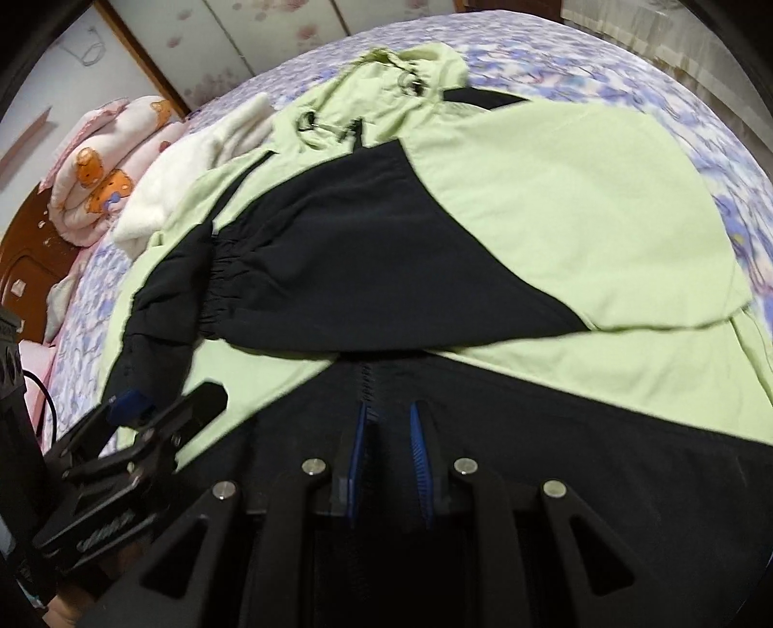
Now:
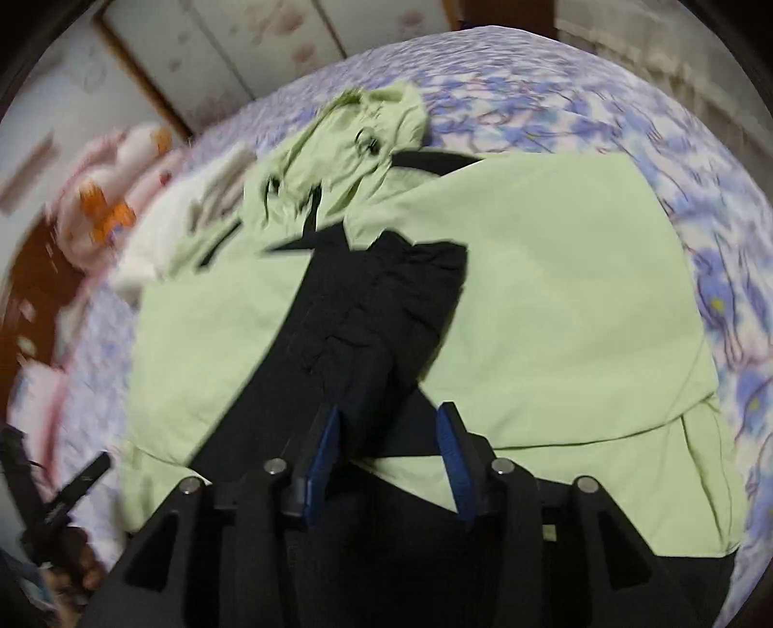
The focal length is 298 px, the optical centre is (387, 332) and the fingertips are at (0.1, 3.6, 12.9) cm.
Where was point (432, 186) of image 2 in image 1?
[486, 116]
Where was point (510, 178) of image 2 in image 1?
[558, 116]
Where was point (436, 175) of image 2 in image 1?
[487, 109]
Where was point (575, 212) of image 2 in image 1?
[619, 148]
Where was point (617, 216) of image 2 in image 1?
[653, 156]
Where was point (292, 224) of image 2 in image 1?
[334, 148]
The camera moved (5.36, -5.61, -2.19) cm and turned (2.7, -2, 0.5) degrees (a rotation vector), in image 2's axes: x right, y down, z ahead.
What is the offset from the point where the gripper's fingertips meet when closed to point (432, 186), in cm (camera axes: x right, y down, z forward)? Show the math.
Same point in image 1: (486, 116)
Lens distortion: too large to triangulate
Estimated depth ~ 22.4 cm
Right of the camera ~ 3.7 cm
Down from the camera ~ -12.2 cm
From the fingertips = (right, down, depth) - fingertips = (3.7, -12.2, 22.4) - (0.1, 3.6, 12.9) = (3.6, -15.8, 9.5) cm
Is that point where the fingertips would close? no
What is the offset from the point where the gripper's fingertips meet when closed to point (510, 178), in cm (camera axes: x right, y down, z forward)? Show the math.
Same point in image 1: (558, 116)
Lens distortion: too large to triangulate
Estimated depth ~ 19.2 cm
Right of the camera ~ 9.4 cm
Down from the camera ~ -11.9 cm
From the fingertips = (right, down, depth) - fingertips = (9.4, -11.9, 19.2) - (0.1, 3.6, 12.9) = (9.3, -15.5, 6.3) cm
Is that point where the fingertips would close? no
